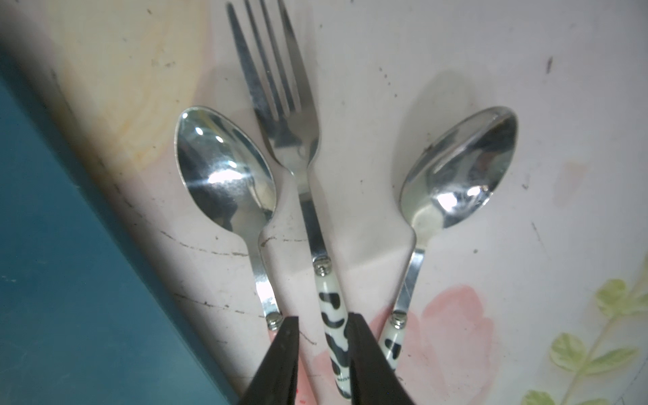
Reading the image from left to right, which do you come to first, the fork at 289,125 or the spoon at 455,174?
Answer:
the fork
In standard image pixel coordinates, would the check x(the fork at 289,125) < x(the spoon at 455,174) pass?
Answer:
yes
